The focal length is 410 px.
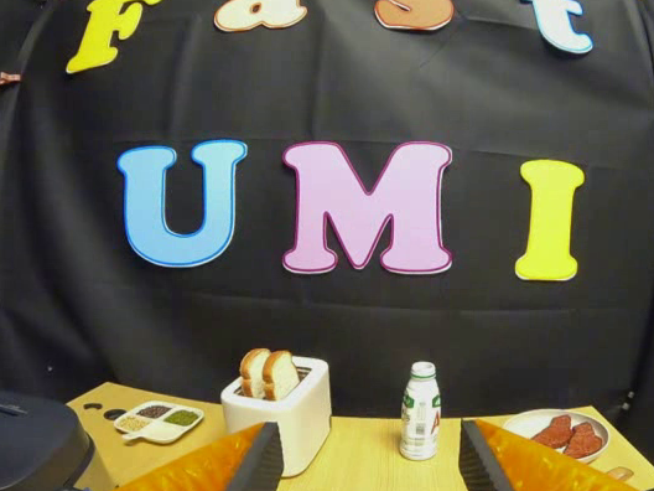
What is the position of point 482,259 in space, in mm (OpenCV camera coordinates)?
(346, 36, 844)

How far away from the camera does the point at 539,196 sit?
840mm

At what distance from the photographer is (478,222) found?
0.843 metres

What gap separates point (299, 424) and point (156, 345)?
1.567ft

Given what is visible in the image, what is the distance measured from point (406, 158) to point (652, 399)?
0.995 metres

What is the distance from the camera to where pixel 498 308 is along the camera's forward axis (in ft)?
2.769

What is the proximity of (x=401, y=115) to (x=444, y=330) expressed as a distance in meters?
0.556

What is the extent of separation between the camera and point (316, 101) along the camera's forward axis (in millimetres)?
844

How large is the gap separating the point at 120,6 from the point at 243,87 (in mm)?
571

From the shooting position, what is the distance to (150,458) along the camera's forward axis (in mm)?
551

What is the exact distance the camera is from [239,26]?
84.2cm

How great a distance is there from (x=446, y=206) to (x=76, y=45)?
1.160 m

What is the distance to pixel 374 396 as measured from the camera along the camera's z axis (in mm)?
856

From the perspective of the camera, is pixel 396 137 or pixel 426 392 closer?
pixel 426 392

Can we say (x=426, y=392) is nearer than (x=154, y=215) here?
Yes

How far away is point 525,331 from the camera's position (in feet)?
2.765

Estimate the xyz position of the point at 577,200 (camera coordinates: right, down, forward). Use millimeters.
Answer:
(611, -130, 836)

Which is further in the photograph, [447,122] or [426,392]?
[447,122]

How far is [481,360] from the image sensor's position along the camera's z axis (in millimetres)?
846

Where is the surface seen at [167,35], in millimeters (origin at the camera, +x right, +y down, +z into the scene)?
(-433, -611, 844)

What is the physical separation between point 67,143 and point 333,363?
3.018 ft
